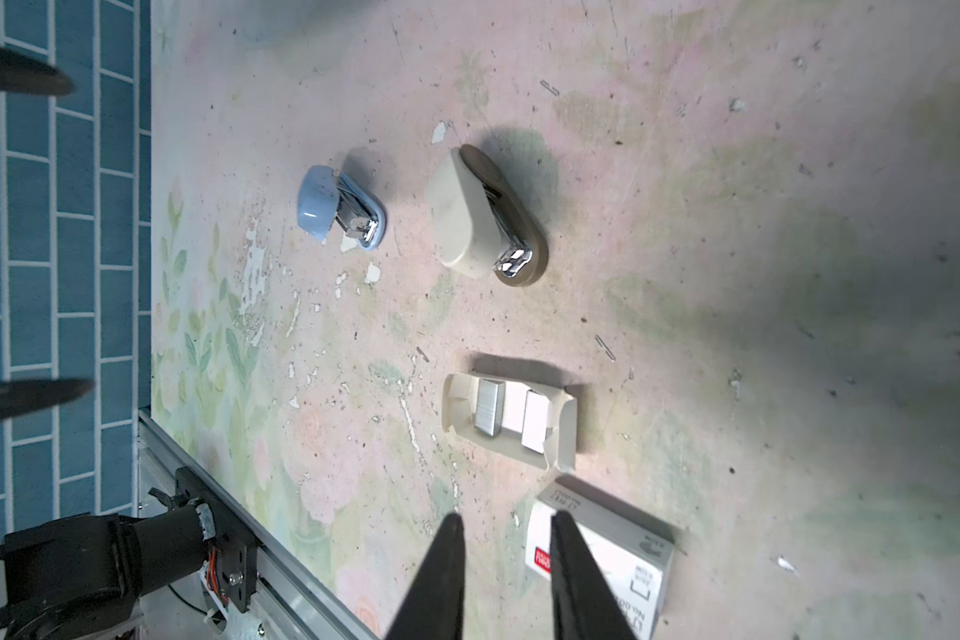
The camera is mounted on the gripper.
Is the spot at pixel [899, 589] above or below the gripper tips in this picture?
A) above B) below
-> B
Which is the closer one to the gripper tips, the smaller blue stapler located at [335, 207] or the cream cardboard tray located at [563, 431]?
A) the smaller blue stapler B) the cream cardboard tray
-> B
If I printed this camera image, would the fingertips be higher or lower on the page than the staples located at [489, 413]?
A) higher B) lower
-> B
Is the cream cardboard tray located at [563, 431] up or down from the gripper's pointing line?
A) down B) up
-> A
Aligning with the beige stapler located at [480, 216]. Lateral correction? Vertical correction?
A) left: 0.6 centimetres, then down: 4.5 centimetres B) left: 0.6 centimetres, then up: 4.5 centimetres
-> B
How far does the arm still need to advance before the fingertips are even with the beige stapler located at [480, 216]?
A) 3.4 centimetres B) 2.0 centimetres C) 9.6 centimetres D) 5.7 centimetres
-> C
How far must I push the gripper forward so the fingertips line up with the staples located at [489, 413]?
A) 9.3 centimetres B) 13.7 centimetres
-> A
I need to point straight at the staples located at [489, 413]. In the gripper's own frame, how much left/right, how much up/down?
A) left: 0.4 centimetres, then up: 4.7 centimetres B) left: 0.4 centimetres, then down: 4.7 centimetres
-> B
